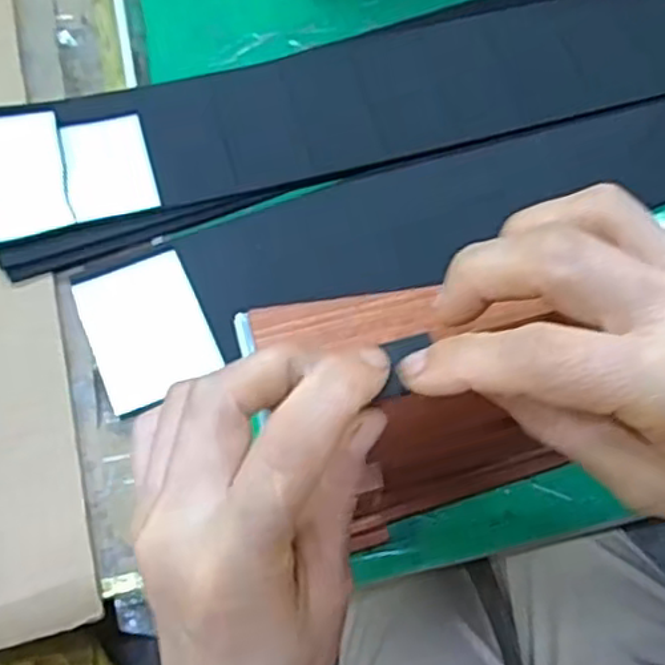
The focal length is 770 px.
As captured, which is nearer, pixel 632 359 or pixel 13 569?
pixel 632 359

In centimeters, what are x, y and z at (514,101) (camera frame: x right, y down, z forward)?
(12.0, -15.2, 50.0)

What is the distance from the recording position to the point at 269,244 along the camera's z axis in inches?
18.48

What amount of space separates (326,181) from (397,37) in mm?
117

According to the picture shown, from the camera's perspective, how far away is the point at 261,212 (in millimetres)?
479

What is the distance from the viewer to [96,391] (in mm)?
435

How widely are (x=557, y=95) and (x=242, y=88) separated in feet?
0.686

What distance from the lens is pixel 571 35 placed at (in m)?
0.521

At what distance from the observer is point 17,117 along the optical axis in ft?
1.592

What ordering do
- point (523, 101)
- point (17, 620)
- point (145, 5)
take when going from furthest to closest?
point (145, 5) → point (523, 101) → point (17, 620)

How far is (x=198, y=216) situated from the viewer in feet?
1.553

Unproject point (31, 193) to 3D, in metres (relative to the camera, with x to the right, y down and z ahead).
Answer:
(-0.181, -0.084, 0.464)

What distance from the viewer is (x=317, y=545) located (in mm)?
211

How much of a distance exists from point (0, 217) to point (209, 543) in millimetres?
336

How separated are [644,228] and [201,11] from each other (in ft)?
1.473

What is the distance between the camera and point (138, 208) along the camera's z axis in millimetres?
469

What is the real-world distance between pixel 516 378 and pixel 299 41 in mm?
424

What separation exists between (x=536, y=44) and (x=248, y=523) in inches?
17.34

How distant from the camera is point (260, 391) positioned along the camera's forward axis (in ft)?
0.690

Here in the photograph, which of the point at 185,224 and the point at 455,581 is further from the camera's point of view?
the point at 455,581

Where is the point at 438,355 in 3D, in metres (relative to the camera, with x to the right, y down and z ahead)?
(0.027, 0.006, 0.198)

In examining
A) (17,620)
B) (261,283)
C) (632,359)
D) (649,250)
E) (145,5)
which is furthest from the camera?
(145,5)

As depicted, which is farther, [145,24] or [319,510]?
[145,24]
